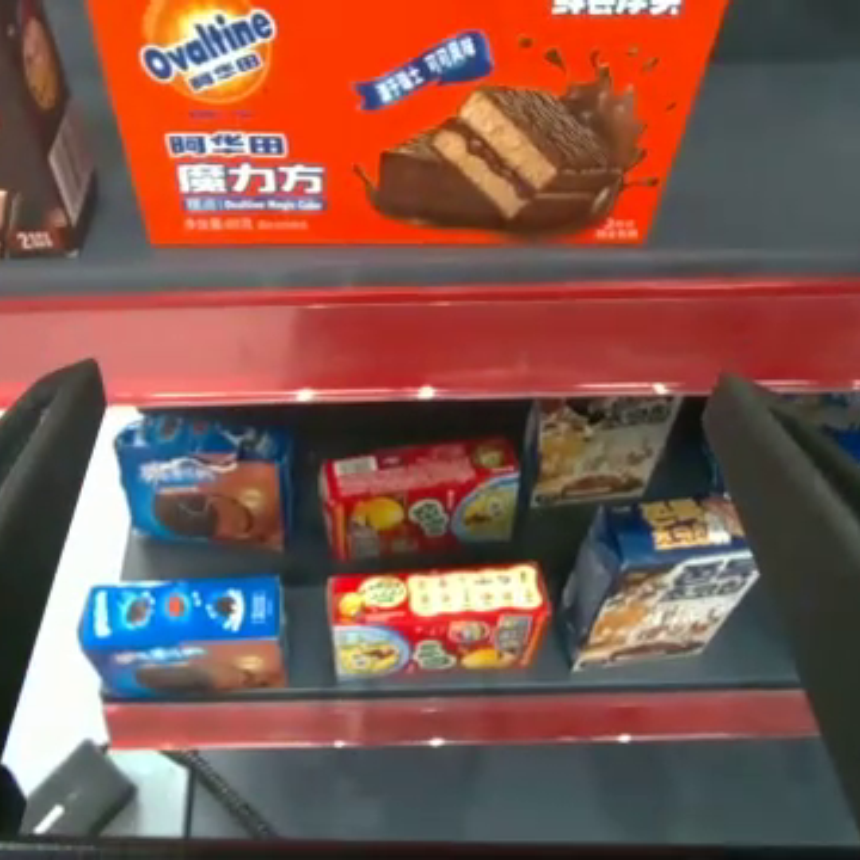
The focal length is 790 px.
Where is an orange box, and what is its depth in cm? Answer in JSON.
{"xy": [359, 120], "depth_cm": 21.6}
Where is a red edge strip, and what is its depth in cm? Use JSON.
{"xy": [693, 715], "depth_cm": 54.2}
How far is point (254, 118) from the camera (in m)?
0.215
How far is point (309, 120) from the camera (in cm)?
21.6
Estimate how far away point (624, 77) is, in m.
0.207
